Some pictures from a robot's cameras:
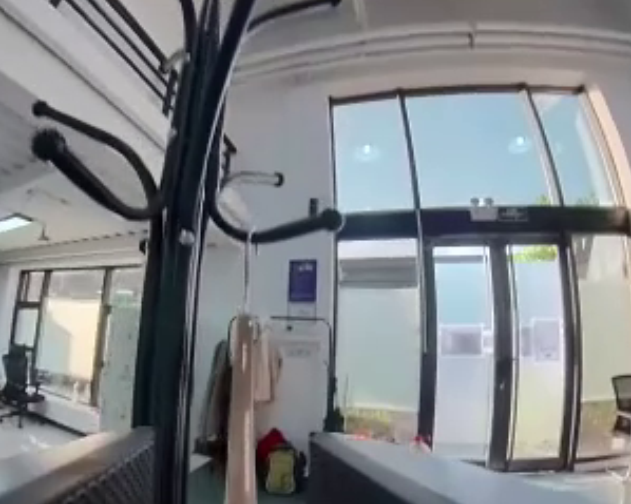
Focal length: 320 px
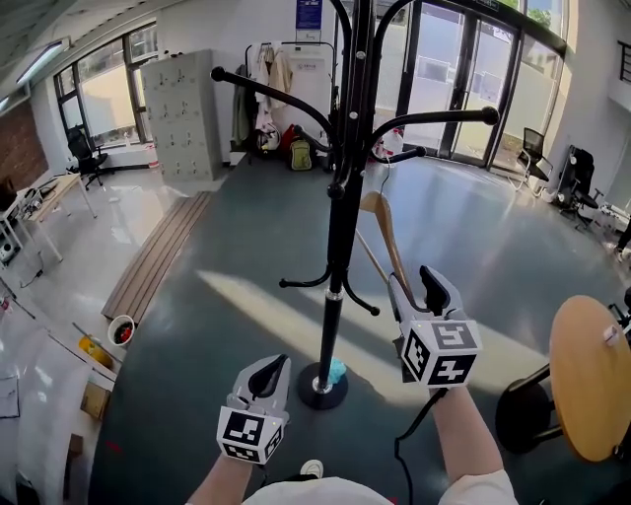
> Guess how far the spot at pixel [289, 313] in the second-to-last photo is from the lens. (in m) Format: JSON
{"answer_m": 3.10}
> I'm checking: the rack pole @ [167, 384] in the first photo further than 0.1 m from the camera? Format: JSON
{"answer": true}
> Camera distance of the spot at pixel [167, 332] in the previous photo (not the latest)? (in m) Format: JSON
{"answer_m": 0.23}
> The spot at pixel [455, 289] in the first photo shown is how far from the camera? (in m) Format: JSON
{"answer_m": 3.26}
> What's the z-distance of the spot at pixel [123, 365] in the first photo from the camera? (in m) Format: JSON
{"answer_m": 2.74}
